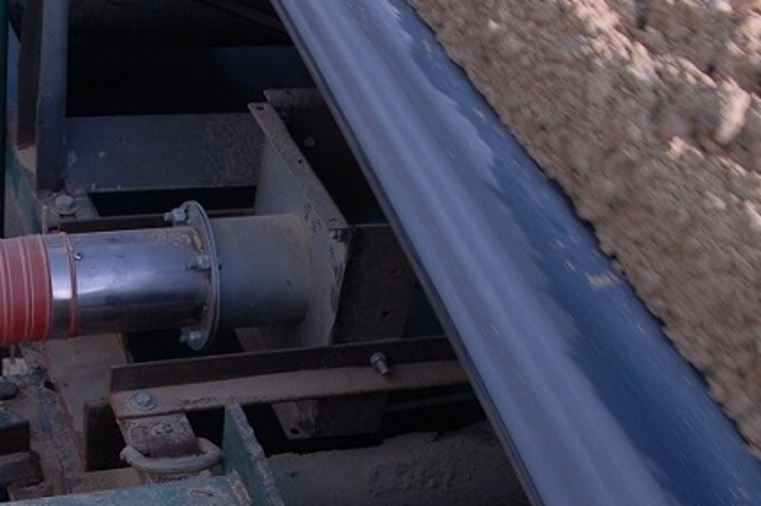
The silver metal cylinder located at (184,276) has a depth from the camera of 1.81 metres.
